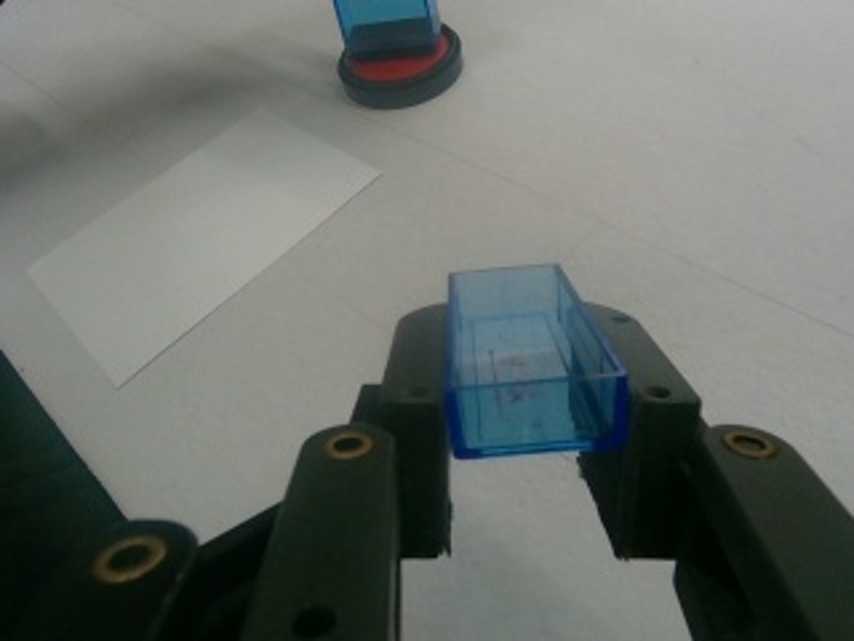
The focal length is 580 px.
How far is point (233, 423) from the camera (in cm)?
21.2
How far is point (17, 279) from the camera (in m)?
0.278
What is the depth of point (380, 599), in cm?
4.9
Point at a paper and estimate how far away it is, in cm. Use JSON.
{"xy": [153, 265], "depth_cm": 26.7}
